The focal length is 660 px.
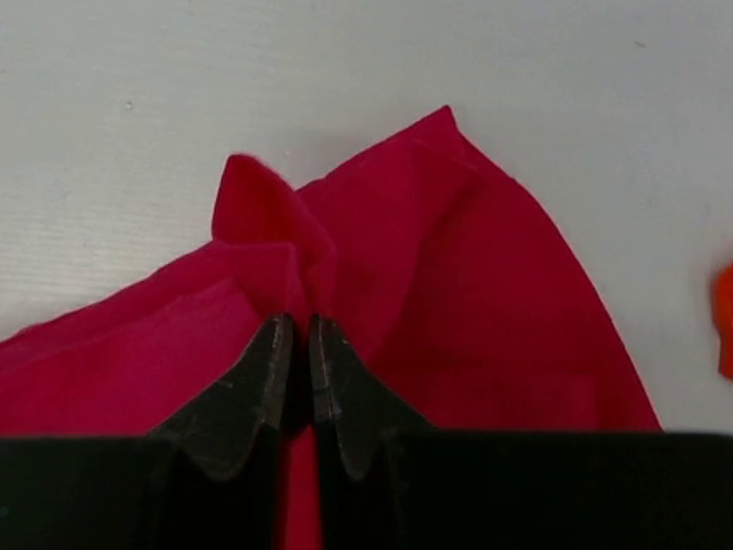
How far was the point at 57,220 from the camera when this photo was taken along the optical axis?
0.788 ft

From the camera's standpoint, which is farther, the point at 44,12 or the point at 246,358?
the point at 44,12

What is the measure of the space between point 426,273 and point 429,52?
0.09 m

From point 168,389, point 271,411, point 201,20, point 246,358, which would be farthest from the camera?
point 201,20

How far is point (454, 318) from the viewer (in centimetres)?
24.7

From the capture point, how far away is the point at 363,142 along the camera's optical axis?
0.846ft

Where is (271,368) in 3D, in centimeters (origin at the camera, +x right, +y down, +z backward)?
(-1.6, 1.5, -10.7)

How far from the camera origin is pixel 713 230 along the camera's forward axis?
0.894 feet

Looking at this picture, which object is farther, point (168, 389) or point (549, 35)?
point (549, 35)

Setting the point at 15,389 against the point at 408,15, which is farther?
the point at 408,15

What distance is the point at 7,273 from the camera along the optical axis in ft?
0.78

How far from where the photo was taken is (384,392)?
97 mm

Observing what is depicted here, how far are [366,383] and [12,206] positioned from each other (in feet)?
0.65

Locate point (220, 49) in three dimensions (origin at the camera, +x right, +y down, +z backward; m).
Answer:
(-0.058, -0.090, -0.253)

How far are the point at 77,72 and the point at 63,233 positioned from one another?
65mm

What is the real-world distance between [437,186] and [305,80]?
0.224 feet

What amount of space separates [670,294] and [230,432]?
0.23 meters

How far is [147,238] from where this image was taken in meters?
0.24

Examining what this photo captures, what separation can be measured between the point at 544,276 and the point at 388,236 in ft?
0.20

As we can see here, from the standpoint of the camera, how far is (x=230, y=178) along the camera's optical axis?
0.24m

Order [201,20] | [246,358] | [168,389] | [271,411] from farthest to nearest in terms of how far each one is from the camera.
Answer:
[201,20], [168,389], [246,358], [271,411]

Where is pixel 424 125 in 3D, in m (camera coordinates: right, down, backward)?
(0.022, -0.059, -0.257)

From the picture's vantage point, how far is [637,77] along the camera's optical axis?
27.3cm
